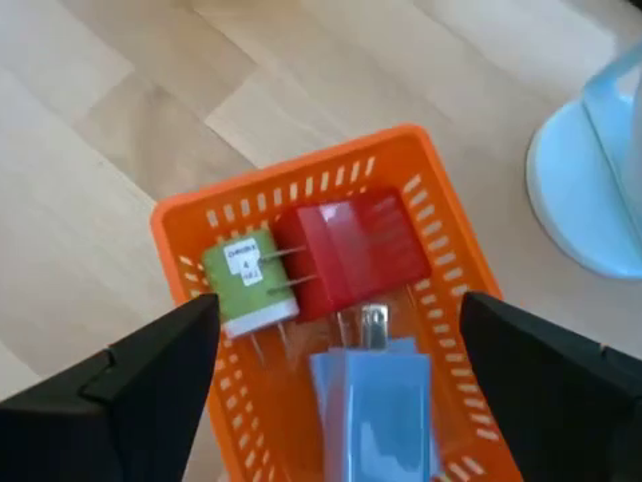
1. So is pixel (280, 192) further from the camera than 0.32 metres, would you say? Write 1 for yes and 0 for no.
0
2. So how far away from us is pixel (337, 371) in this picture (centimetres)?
About 15.0 centimetres.
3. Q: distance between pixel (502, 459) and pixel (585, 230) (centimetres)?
12.2 centimetres or so.
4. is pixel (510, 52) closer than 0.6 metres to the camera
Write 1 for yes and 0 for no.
1
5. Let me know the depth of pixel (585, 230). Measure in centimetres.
Depth: 22.6 centimetres.
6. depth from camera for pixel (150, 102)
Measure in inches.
Its depth is about 8.9 inches.
